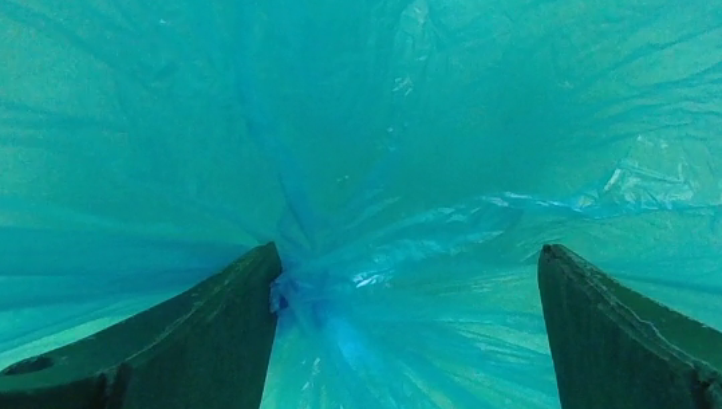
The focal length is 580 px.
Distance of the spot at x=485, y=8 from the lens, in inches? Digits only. 5.9
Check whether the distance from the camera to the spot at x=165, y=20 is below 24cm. Yes
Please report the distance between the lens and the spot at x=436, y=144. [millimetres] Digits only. 155
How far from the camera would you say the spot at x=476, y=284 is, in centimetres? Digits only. 16.1
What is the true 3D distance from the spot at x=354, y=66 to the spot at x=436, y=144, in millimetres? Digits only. 30
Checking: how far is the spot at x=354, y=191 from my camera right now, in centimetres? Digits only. 15.5
